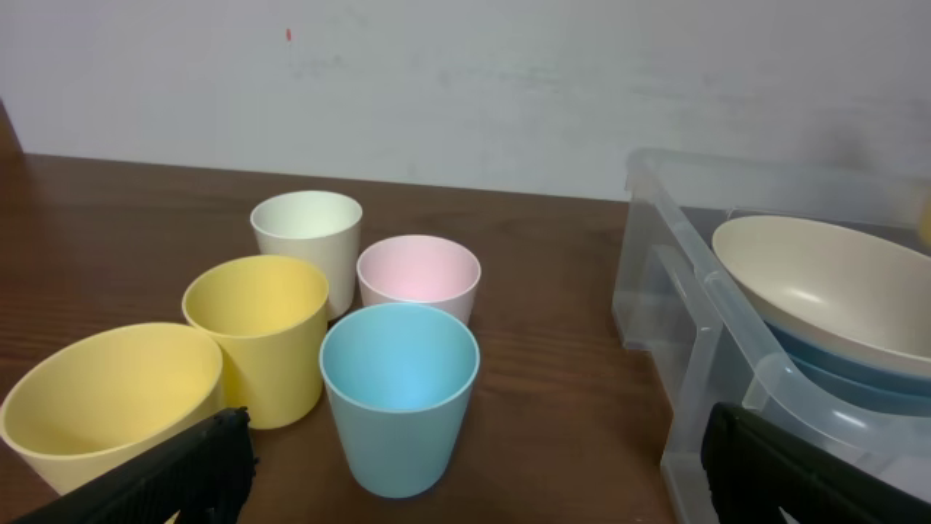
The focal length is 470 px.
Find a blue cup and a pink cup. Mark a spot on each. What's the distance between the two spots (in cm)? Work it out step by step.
Blue cup: pixel (399, 351), depth ≈ 27.3 cm
Pink cup: pixel (415, 268), depth ≈ 33.5 cm
Gap in the image plane ≈ 4.7 cm
Depth gap = 33.5 - 27.3 = 6.2 cm
Straight-line distance = √(gap in the image plane² + depth gap²) = √(4.7² + 6.2²) = 7.8 cm
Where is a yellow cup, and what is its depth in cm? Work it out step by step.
Location: (253, 303)
Opposite edges: (236, 259), (310, 408)
Apparent size = √((310 - 236)² + (408 - 259)²) = 166 px
Physical size ≈ 10.1 cm
Depth = focal length · physical size / apparent size = 470 · 10.1 / 166 = 28.6 cm
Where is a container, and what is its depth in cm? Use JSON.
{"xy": [703, 184], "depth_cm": 37.2}
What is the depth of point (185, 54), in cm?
53.8
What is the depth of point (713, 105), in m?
0.551
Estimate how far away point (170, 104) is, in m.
0.567
